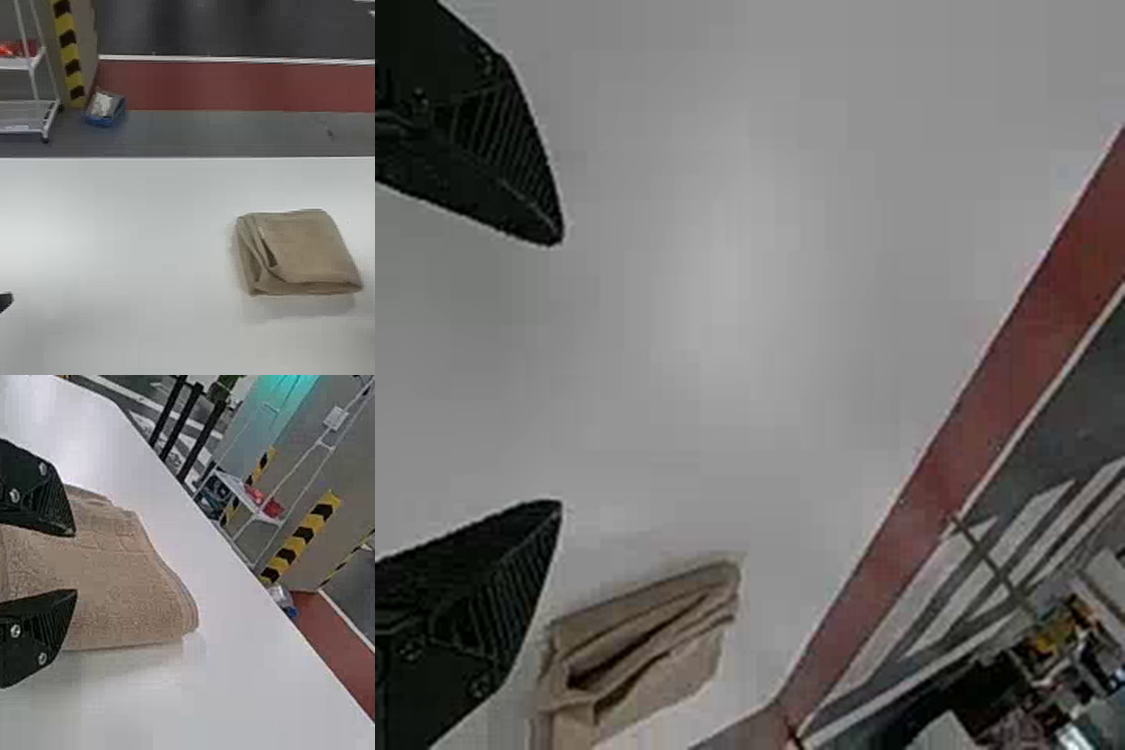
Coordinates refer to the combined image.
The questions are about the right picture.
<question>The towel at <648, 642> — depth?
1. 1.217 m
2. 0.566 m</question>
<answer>2. 0.566 m</answer>
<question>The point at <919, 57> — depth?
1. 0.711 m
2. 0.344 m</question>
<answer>2. 0.344 m</answer>
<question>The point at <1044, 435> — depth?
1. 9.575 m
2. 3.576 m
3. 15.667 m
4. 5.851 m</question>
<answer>2. 3.576 m</answer>
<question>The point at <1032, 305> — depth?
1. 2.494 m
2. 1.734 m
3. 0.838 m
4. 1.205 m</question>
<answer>1. 2.494 m</answer>
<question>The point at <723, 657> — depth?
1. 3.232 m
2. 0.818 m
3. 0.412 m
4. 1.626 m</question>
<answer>2. 0.818 m</answer>
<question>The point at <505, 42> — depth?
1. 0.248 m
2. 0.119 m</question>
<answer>1. 0.248 m</answer>
